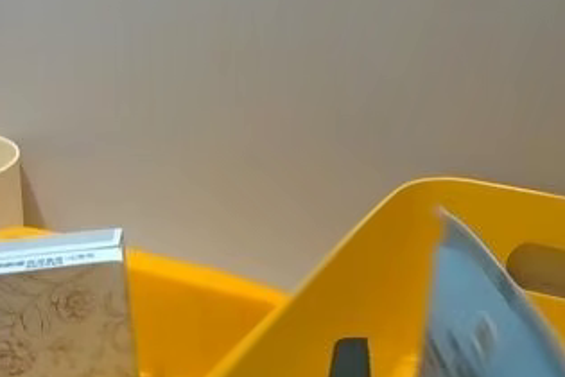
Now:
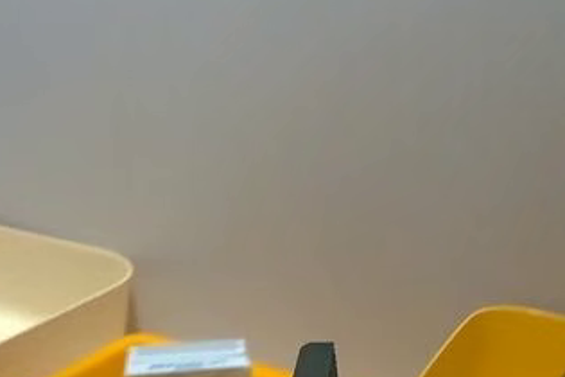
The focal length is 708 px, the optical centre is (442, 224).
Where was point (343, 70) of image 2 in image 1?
out of view
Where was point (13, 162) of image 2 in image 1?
out of view
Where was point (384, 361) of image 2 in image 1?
[314, 245]
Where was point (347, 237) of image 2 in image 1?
[257, 104]
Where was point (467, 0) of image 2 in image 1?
out of view
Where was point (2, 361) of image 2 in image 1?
out of view
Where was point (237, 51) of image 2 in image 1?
out of view
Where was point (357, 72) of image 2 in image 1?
out of view
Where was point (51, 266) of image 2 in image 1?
out of view
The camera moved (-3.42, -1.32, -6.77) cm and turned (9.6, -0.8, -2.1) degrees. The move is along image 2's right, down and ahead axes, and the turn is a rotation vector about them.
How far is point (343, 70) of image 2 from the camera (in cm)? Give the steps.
Match in image 1: out of view, so can't triangulate
Depth by eye ≈ 45.1 cm
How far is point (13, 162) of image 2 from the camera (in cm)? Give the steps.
Match in image 1: out of view, so can't triangulate
Depth by eye ≈ 56.1 cm
